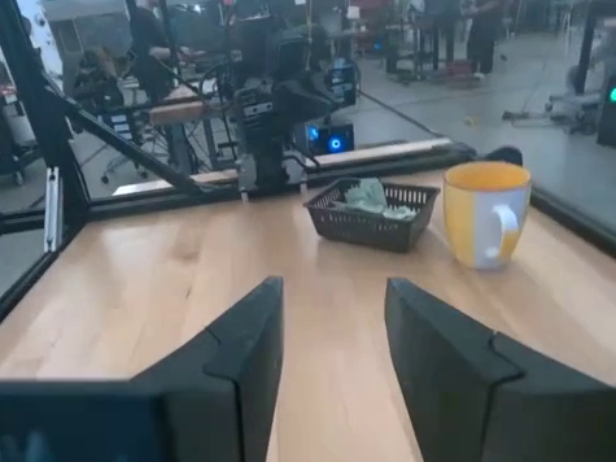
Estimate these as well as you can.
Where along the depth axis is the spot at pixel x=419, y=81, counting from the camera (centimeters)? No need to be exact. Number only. 511
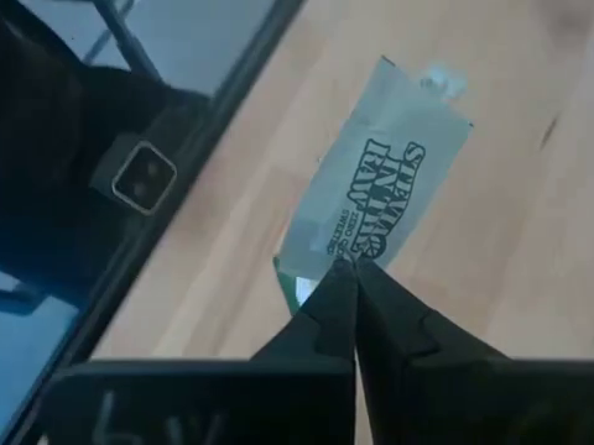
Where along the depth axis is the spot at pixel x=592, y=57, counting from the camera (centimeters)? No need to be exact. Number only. 26
